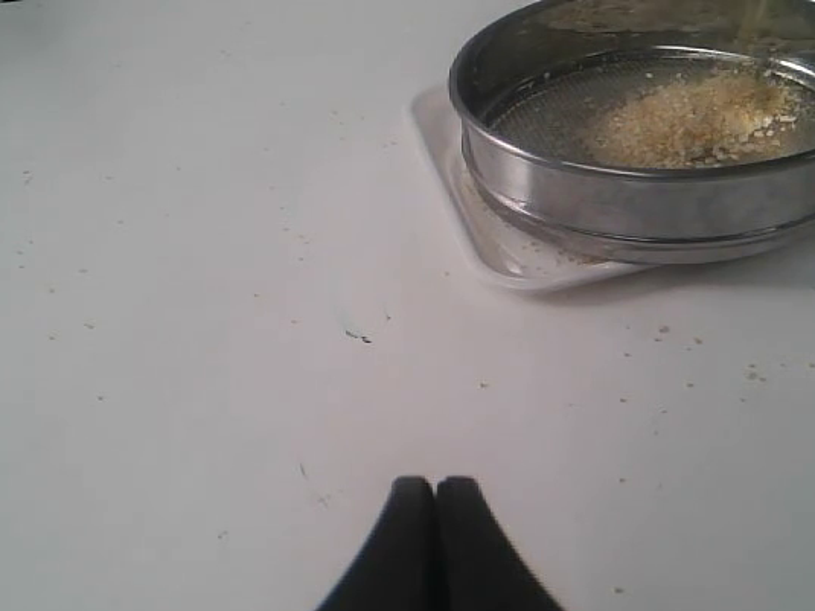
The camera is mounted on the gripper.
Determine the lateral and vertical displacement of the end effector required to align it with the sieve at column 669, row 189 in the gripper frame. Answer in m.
Right 0.092 metres, up 0.022 metres
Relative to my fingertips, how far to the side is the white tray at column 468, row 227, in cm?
Right 2.1 centimetres
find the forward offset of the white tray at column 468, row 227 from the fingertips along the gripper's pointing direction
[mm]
260 millimetres
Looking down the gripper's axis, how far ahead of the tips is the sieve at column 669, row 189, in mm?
187 millimetres
